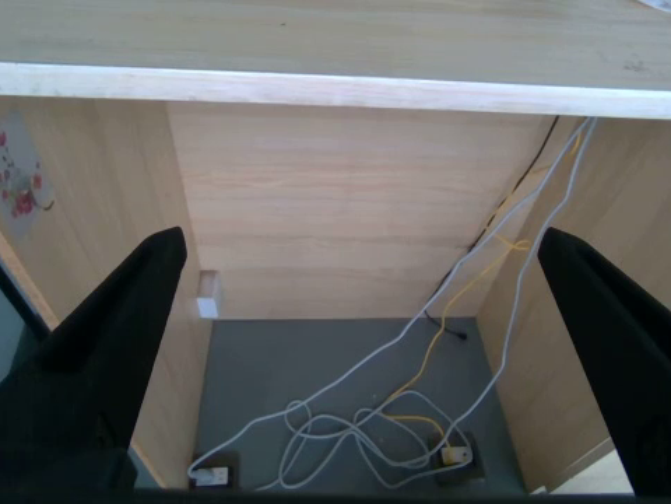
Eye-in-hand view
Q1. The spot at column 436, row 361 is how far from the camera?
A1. 122.6 cm

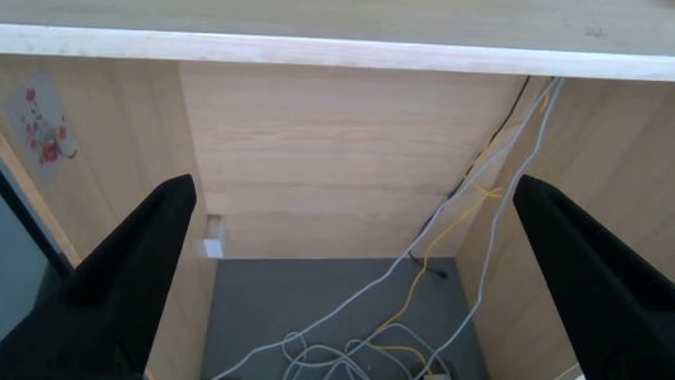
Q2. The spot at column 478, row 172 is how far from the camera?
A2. 105.1 cm

